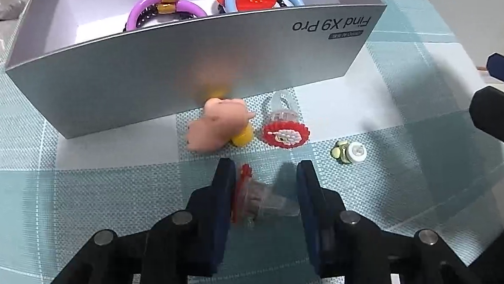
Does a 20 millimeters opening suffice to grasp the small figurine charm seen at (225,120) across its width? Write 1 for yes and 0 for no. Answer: 0
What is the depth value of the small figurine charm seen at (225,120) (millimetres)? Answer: Estimated at 120 millimeters.
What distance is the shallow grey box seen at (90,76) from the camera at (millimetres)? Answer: Its depth is about 90 millimeters.
